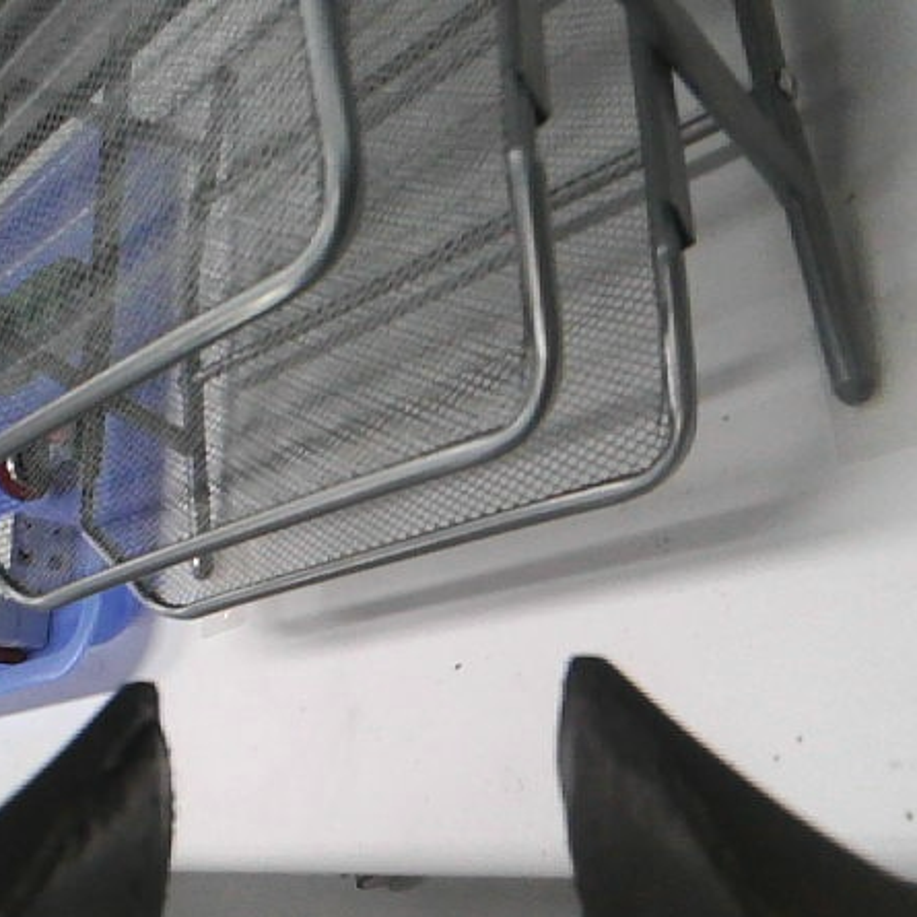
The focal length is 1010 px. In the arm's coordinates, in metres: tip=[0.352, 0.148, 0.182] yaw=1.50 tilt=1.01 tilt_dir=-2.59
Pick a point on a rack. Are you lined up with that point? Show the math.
Rack: at (262, 297)
Spot straight below the gripper: (908, 818)
Offset right in the image: about -0.047 m
Offset up in the image: about 0.091 m
Image right, in the arm's axes = (cos(yaw), sin(yaw)) = (cos(1.50), sin(1.50)) = (0.071, 0.997)
Image up, in the arm's axes = (-sin(yaw), cos(yaw)) = (-0.997, 0.071)
Move = offset right * image right + offset up * image up = -0.047 * (0.071, 0.997) + 0.091 * (-0.997, 0.071) = (-0.094, -0.040) m
New position = tip + move = (0.352, 0.148) + (-0.094, -0.040) = (0.258, 0.108) m
Length of the move = sqrt((-0.094)^2 + (-0.040)^2) = 0.102 m
Lined up (within 0.02 m)? 0.102 >= 0.02, so no
